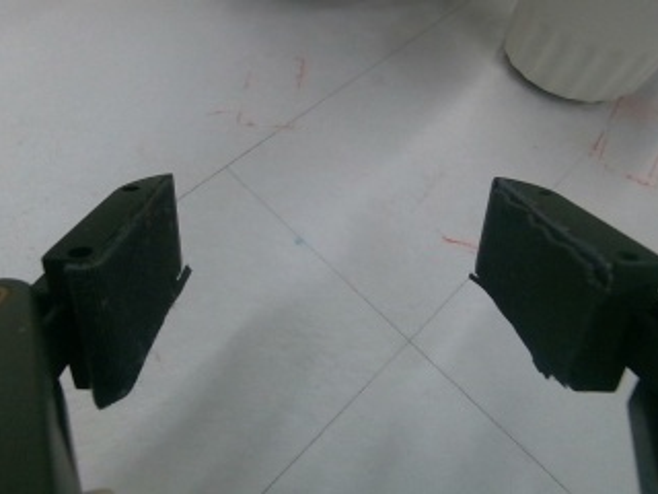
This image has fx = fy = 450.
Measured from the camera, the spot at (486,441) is 130 millimeters away.
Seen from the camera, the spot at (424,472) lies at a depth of 124 millimeters.
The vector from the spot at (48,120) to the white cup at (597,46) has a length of 213 millimeters.
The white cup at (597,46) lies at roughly 170 millimeters from the camera.
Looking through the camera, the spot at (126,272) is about 78 millimeters away.
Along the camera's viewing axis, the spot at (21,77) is 181 millimeters out.
